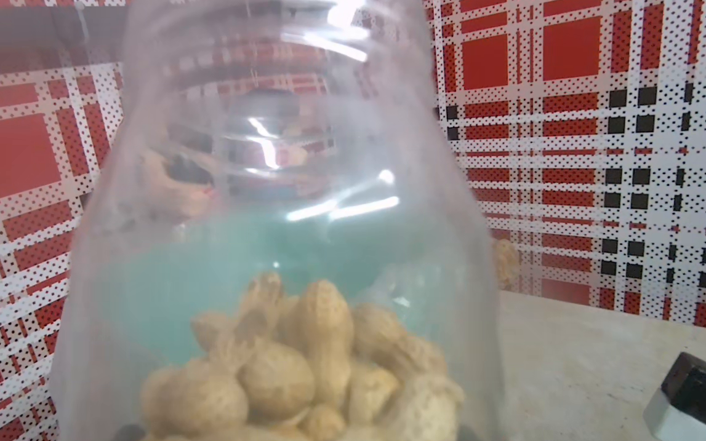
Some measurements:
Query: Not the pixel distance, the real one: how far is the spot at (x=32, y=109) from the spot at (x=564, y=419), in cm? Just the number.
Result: 64.0
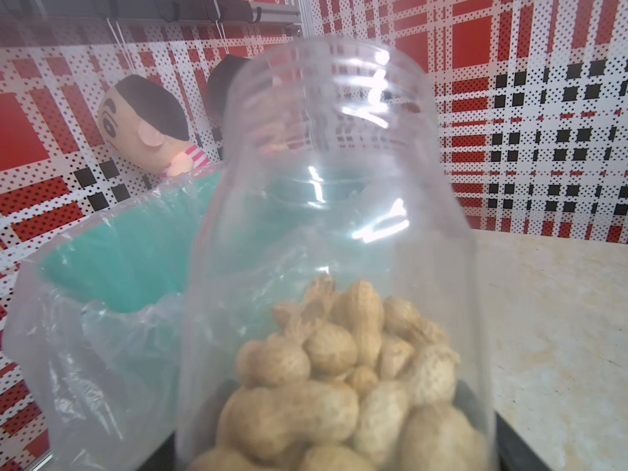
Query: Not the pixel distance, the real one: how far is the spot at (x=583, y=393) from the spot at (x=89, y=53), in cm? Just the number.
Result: 71.1
